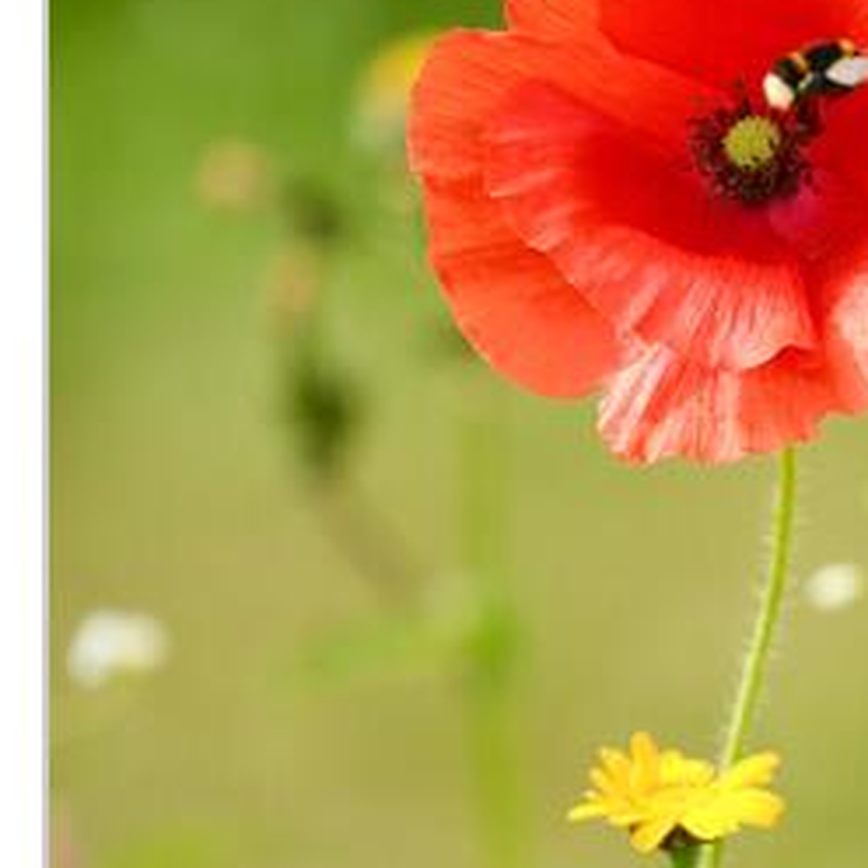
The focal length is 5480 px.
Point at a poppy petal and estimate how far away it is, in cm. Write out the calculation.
Position in the image: (642, 232)
Opposite edges: (491, 120), (806, 344)
Apparent span = sqrt((806 - 491)**2 + (344 - 120)**2) = 387 px
Real span ~ 4.5 cm
Depth = focal length * real span / apparent span = 5480 * 4.5 / 387 = 63.7 cm
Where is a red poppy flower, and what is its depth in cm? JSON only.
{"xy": [719, 145], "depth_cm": 63.5}
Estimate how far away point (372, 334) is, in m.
0.690
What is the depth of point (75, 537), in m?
0.657
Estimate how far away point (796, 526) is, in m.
0.663
